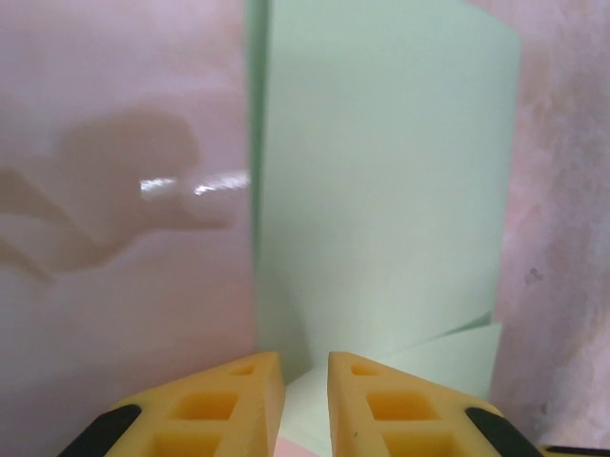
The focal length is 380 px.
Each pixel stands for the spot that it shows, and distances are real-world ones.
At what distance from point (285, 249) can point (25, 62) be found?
0.062m

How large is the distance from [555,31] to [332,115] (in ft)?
0.378

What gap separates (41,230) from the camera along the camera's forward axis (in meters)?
0.066

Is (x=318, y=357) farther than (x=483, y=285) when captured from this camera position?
No

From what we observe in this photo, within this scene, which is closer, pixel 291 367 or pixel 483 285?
pixel 291 367

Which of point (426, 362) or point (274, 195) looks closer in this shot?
point (274, 195)

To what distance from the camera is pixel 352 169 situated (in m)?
0.101

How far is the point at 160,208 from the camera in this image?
7.6cm

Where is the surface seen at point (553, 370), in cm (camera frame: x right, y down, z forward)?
(12.3, 6.7, 17.9)

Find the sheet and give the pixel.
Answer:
(381, 171)

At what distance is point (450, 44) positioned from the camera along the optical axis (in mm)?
114

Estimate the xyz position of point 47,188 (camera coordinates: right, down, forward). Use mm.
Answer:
(-45, -8, 66)

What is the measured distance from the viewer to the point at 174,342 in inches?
3.19

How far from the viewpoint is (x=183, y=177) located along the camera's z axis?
0.255ft

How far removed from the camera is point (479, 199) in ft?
0.432

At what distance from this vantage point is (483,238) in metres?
0.136

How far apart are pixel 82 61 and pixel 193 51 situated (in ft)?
0.067

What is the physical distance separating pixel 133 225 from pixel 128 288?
0.013 metres
